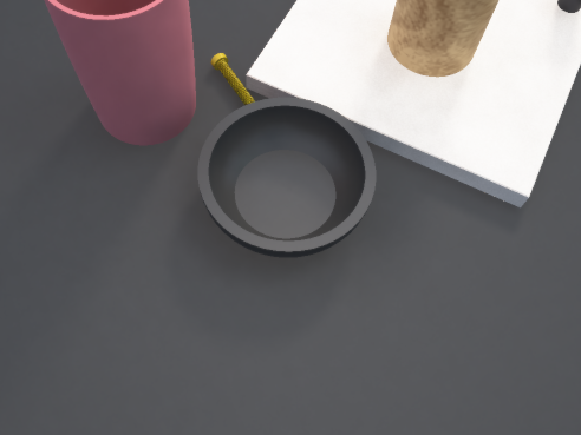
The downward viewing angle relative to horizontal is 63°.
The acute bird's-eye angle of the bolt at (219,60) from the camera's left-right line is 58°.
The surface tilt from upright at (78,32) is 0°.
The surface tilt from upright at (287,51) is 90°.
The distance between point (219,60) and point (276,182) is 68 mm.
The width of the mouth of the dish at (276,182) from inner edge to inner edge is 63 mm.
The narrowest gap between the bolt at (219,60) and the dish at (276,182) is 11 mm.
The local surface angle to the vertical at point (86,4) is 2°.
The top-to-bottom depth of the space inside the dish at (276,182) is 19 mm.
